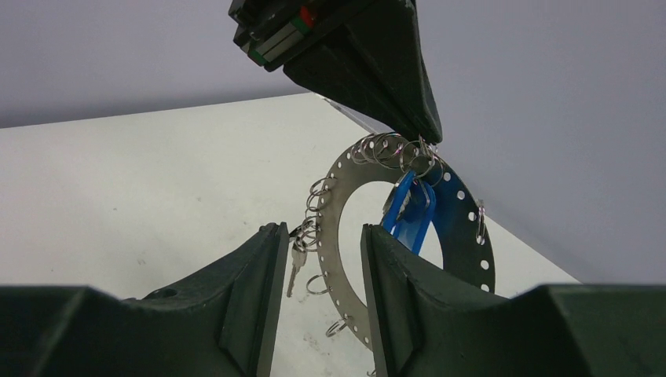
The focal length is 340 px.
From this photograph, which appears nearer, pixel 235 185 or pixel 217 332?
pixel 217 332

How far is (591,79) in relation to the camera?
54.6 cm

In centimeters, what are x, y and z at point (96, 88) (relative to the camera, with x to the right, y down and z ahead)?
(-35.6, -15.2, 51.3)

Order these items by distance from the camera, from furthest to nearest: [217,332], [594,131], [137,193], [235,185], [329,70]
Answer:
[594,131] → [235,185] → [137,193] → [329,70] → [217,332]

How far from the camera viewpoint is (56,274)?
320 millimetres

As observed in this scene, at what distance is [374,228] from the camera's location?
133mm

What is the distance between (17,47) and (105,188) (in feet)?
0.67

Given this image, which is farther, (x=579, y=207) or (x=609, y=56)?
(x=579, y=207)

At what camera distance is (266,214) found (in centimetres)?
47.6

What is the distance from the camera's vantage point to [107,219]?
386mm

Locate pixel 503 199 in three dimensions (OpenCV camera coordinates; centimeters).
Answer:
(35.4, 2.3, 69.7)

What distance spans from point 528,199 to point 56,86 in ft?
2.67

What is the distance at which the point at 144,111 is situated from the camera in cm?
59.5

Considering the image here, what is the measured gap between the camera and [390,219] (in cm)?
16.3

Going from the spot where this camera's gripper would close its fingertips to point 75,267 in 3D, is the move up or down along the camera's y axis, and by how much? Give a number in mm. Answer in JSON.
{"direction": "down", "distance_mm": 60}

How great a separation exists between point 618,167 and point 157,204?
2.328 ft

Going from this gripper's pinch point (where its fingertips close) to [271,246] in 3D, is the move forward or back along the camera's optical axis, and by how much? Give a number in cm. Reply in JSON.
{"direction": "back", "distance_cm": 3.1}

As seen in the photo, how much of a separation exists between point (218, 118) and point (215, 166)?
15.3 cm

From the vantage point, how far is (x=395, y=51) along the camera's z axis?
0.12 metres

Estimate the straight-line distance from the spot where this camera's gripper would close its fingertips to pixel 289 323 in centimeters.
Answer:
24.8

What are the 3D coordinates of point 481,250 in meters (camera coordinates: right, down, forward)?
(0.072, 0.030, 0.162)

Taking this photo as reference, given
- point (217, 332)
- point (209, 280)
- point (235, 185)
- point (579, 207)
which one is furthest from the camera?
point (579, 207)

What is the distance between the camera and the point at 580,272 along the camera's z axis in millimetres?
639

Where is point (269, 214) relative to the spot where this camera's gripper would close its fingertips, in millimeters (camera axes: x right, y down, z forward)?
(-82, 18, 331)

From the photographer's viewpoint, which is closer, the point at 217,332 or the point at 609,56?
the point at 217,332

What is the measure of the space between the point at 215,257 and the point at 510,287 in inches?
17.28

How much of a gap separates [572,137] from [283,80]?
595mm
